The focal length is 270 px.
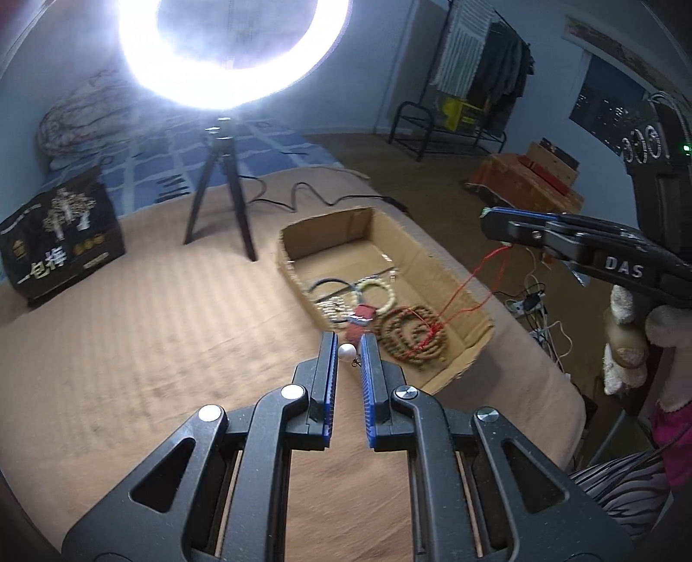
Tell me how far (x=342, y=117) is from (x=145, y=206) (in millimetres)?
1707

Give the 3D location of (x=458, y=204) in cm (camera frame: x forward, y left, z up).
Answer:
(138.6, -63.0, 38.8)

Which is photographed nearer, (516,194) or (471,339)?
(471,339)

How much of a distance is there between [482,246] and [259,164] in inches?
40.59

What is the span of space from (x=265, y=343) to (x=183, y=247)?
0.213 m

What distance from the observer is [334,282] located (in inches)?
14.11

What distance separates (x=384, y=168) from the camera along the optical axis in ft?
4.915

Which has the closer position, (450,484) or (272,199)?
(450,484)

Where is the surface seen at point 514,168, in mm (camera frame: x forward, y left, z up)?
(1290, -1011, 628)

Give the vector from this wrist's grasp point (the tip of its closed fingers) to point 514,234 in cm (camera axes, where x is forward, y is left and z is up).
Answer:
(0.3, -9.8, 5.7)

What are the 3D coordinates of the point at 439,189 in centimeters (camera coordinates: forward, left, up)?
(145.7, -54.4, 48.8)

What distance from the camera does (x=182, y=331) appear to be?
0.877 feet

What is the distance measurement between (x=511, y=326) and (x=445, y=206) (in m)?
1.079

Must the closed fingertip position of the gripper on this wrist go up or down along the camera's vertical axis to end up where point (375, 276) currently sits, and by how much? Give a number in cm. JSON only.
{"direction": "up", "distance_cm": 3.0}

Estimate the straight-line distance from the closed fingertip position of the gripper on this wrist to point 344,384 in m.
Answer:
0.164

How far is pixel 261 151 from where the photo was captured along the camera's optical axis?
65.7 centimetres

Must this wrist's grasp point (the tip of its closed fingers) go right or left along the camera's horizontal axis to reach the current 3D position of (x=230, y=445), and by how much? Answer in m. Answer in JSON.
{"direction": "left", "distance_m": 0.035}

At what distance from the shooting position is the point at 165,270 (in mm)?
319

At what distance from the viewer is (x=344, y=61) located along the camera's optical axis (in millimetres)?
1375

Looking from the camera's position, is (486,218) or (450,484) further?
(486,218)

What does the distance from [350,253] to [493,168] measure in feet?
4.663

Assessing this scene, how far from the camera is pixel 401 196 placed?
1.289 meters

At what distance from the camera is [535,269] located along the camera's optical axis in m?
1.131

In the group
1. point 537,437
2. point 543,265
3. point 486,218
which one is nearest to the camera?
point 486,218

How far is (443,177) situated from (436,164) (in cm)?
21.3

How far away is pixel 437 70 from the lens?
133.8cm

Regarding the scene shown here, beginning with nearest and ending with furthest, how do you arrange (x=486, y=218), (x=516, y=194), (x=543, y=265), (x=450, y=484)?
1. (x=450, y=484)
2. (x=486, y=218)
3. (x=543, y=265)
4. (x=516, y=194)
